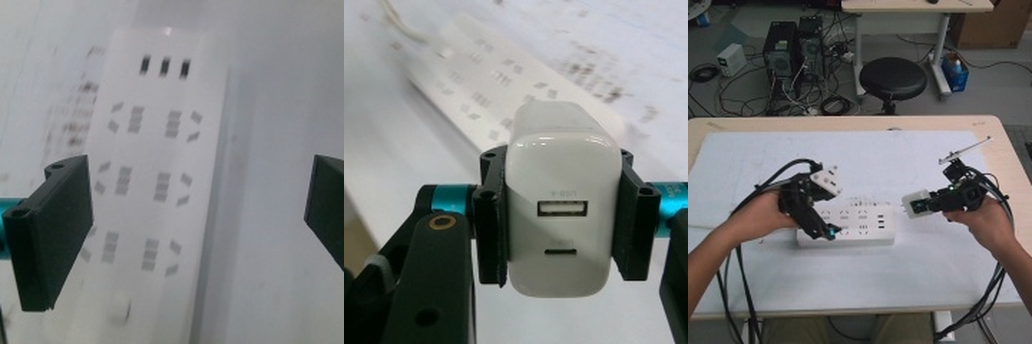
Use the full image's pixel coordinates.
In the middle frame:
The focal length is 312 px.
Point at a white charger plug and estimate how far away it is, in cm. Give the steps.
Location: (562, 197)
Endpoints: (508, 199), (615, 199)
Apparent size = 615 - 508 = 107 px
Physical size ≈ 3.1 cm
Distance from the camera = focal length · physical size / apparent size = 312 · 3.1 / 107 = 9.0 cm
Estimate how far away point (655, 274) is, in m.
0.197
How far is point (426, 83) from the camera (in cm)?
29.3
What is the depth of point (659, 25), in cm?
25.7
